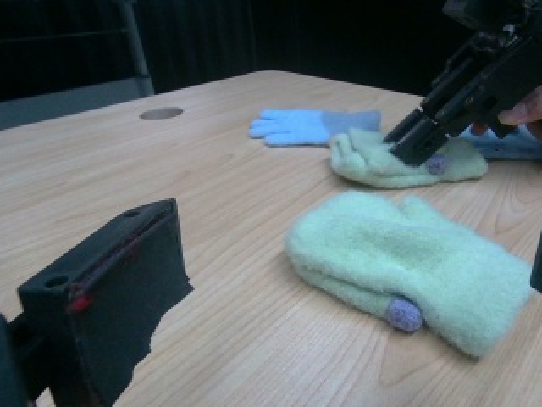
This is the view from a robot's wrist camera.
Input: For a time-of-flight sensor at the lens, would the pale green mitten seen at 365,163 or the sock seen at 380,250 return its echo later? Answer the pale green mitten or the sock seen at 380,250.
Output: the pale green mitten
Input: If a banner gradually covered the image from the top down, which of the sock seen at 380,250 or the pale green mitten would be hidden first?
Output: the pale green mitten
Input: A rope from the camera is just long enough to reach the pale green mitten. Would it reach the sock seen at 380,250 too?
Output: yes
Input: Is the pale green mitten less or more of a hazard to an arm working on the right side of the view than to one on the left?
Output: more
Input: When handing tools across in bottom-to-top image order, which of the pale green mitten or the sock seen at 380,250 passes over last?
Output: the pale green mitten
